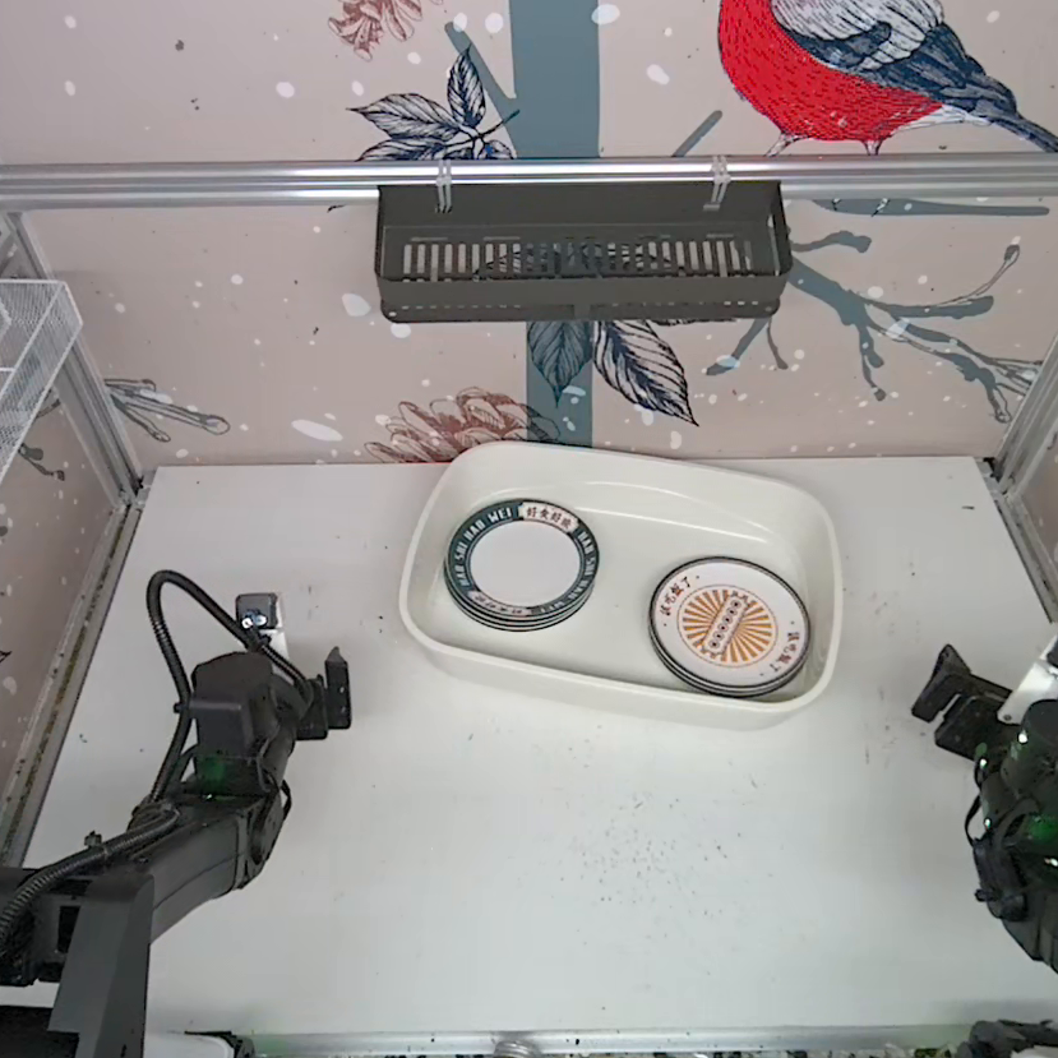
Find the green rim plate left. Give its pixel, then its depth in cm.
(523, 563), 110.6 cm
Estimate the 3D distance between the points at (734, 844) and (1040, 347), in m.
0.718
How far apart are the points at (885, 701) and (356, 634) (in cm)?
59.7
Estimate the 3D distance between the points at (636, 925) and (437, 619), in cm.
39.9
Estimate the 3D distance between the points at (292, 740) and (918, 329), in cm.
86.6
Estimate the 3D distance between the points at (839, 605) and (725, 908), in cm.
33.3
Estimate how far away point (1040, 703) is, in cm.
68.3
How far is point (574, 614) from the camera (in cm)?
106.1
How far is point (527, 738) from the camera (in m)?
0.983
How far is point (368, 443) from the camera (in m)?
1.249
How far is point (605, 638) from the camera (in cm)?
105.9
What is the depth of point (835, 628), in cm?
96.6
